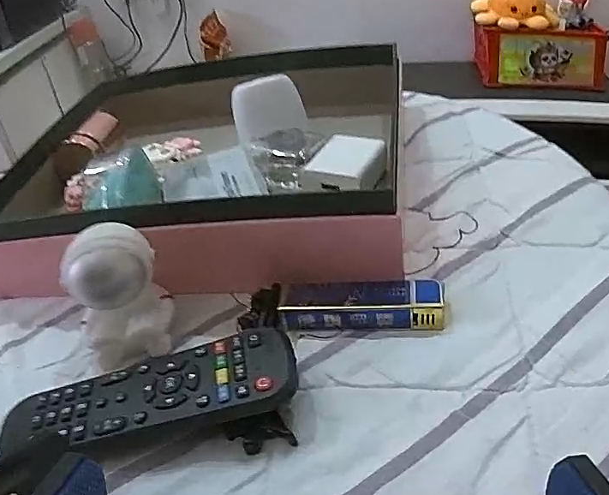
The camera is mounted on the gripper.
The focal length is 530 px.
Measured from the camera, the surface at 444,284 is 24.9 centimetres away.
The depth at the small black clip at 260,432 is 21.0 centimetres.
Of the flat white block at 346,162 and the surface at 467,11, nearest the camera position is the flat white block at 346,162.
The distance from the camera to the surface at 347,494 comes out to 18.3 centimetres.
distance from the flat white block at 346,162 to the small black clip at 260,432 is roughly 18.2 centimetres
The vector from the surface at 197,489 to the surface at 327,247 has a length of 12.9 centimetres.
